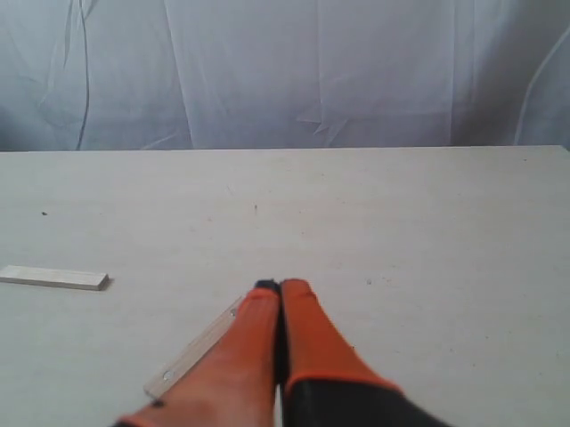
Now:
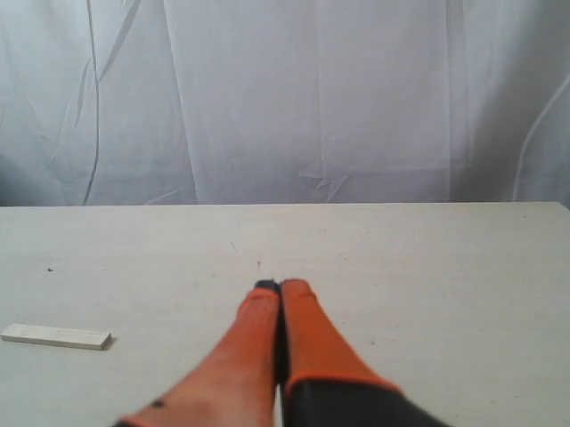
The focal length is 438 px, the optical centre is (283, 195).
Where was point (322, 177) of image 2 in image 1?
[321, 122]
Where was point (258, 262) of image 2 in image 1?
[255, 206]
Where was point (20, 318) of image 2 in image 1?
[16, 261]
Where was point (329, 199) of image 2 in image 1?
[327, 145]
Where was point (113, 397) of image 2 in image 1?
[112, 334]
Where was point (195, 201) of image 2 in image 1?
[190, 146]
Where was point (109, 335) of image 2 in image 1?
[107, 276]
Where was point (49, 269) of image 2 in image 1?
[43, 213]
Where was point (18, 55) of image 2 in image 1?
out of view
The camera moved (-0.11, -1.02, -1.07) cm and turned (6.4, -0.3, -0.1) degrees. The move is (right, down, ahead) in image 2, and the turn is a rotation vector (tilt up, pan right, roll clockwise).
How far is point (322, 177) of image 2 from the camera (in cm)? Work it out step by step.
In image 1: (321, 122)
Lens distortion: small
Without the rotation = (321, 122) rotated by (-6.4, 0.3, 0.1) degrees = (323, 172)
Parallax in y = 172 - 177 = -5 px, too small to triangulate
Estimated depth ≈ 83.9 cm
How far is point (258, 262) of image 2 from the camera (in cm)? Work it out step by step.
In image 1: (255, 206)
Lens distortion: small
Without the rotation = (255, 206) rotated by (-6.4, 0.3, 0.1) degrees = (257, 255)
Parallax in y = 255 - 262 = -7 px, too small to triangulate
Estimated depth ≈ 57.3 cm
